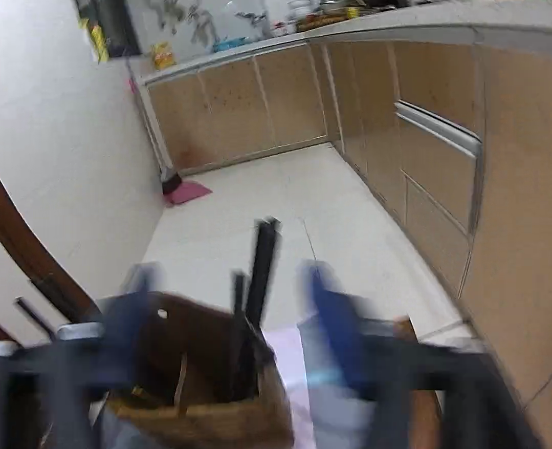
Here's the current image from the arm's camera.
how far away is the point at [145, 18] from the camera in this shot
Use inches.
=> Estimated at 78 inches.
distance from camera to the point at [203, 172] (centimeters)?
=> About 221 centimeters from the camera.
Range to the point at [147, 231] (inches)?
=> The camera is 61 inches from the point at [147, 231].
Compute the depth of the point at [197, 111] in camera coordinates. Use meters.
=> About 1.97 meters.
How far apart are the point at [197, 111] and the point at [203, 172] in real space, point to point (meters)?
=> Around 0.45 meters.
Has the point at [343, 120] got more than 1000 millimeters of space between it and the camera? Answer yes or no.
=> Yes
